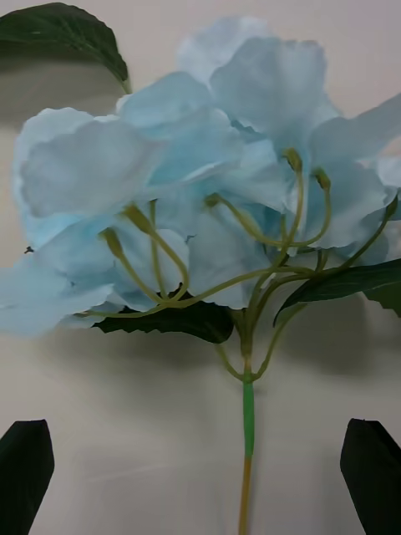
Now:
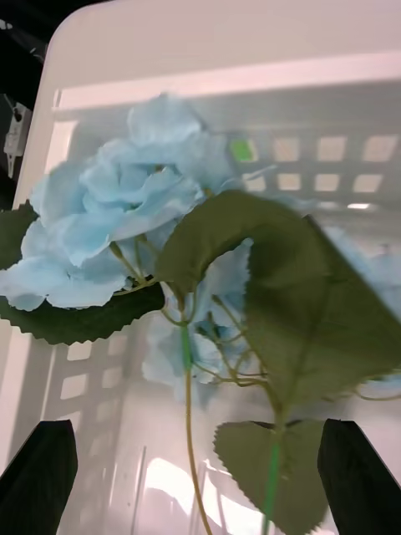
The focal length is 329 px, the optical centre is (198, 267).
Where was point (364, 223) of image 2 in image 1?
out of view
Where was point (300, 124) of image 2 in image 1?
out of view
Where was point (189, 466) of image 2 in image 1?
out of view
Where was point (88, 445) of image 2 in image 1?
out of view
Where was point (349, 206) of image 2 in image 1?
out of view
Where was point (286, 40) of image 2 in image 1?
out of view
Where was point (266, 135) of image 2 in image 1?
out of view
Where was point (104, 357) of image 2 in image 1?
out of view
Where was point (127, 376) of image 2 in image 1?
out of view
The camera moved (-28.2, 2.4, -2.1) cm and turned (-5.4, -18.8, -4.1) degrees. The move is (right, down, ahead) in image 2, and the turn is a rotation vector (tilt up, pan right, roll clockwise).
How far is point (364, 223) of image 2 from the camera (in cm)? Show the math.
In image 1: out of view, so can't triangulate
Estimated depth ≈ 23.3 cm
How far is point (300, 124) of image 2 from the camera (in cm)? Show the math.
In image 1: out of view, so can't triangulate
Estimated depth ≈ 17.1 cm
